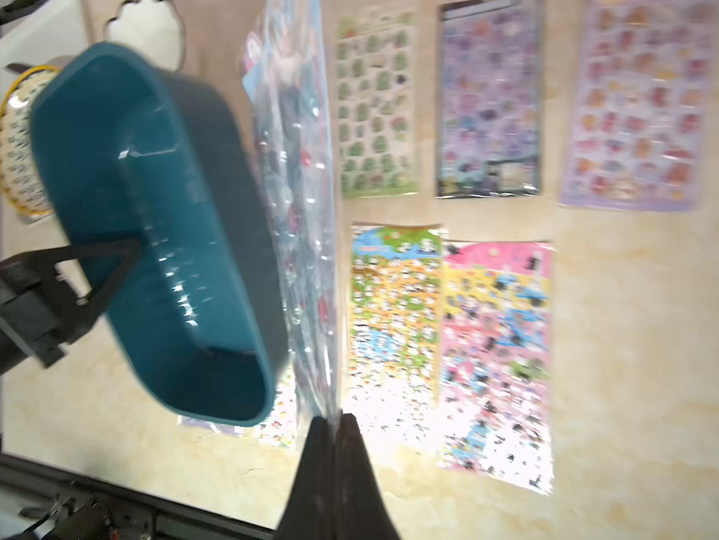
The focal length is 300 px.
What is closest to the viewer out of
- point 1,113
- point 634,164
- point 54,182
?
point 54,182

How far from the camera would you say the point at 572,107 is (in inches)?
11.95

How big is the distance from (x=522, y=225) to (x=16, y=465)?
2.769ft

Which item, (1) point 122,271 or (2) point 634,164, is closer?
(1) point 122,271

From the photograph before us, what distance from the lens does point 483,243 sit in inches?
12.63

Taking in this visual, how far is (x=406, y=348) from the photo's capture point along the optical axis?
339 millimetres

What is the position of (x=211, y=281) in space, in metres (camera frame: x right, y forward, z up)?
(-0.148, 0.289, -0.011)

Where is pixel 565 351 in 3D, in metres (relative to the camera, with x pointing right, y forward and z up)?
(0.194, 0.308, -0.072)

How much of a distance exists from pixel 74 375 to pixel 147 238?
350 millimetres

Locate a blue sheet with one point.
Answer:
(301, 186)

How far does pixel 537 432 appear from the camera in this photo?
314 mm

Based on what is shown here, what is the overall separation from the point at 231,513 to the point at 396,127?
0.49 m

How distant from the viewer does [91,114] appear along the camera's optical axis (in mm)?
224

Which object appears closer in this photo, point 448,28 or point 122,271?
point 122,271

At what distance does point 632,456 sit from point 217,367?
39.3cm

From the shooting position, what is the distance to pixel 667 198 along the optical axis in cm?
29.1

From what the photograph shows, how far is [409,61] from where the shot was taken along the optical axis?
1.089 ft

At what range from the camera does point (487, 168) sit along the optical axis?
0.32 m
